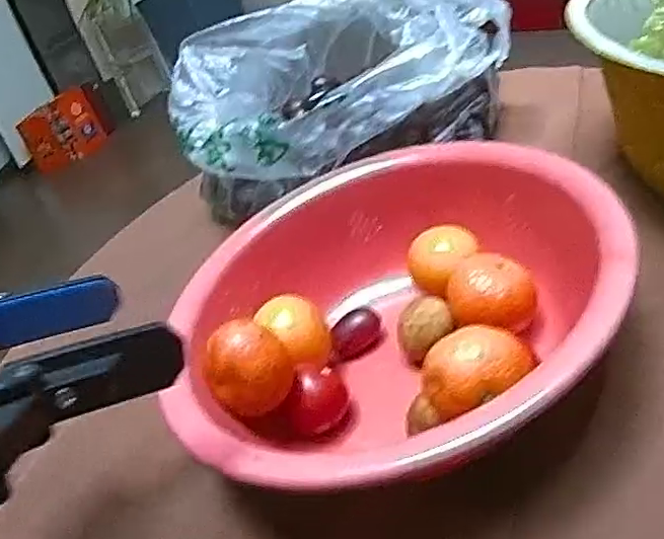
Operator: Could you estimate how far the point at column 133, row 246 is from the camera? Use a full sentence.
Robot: In camera coordinates, the point at column 133, row 246 has a depth of 19.9 in.
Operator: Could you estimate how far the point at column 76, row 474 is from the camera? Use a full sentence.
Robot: In camera coordinates, the point at column 76, row 474 has a depth of 12.3 in.
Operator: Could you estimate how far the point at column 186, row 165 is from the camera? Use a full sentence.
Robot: In camera coordinates, the point at column 186, row 165 has a depth of 82.2 in.
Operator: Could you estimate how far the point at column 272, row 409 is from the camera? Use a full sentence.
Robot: In camera coordinates, the point at column 272, row 409 has a depth of 9.9 in.
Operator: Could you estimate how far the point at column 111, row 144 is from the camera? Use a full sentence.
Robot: In camera coordinates, the point at column 111, row 144 has a depth of 108.4 in.
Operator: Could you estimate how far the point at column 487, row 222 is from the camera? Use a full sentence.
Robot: In camera coordinates, the point at column 487, row 222 has a depth of 11.5 in.
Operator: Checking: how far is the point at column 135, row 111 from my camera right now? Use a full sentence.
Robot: The camera sees the point at column 135, row 111 at a depth of 116.2 in.
